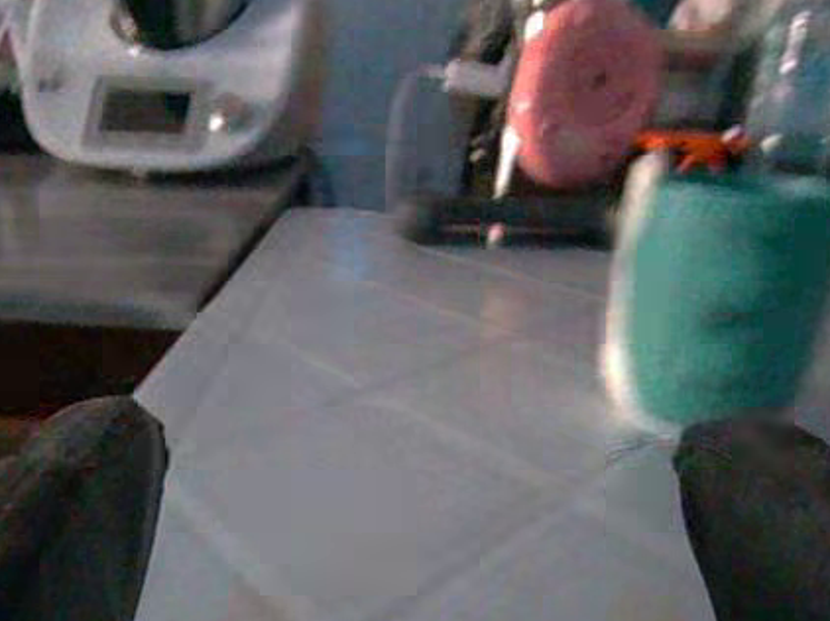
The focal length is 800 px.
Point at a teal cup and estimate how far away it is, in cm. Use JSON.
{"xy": [720, 291], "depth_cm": 27.7}
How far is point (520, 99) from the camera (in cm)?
66.9
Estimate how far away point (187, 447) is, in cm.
28.6
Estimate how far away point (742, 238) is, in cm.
26.6
